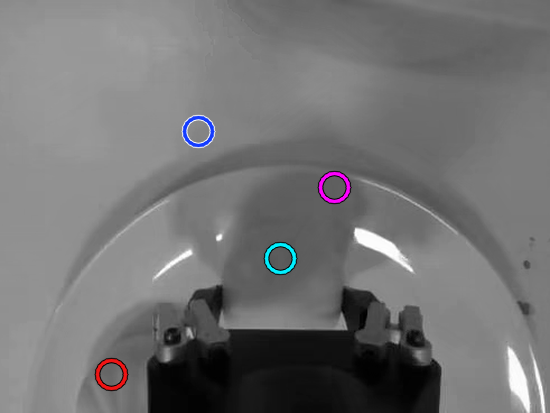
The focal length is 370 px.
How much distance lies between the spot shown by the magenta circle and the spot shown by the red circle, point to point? ~18.5 centimetres
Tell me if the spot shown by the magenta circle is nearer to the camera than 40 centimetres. Yes
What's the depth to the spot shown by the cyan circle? ~22.8 centimetres
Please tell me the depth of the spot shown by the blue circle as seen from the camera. ~24.6 centimetres
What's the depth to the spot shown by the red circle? ~23.2 centimetres
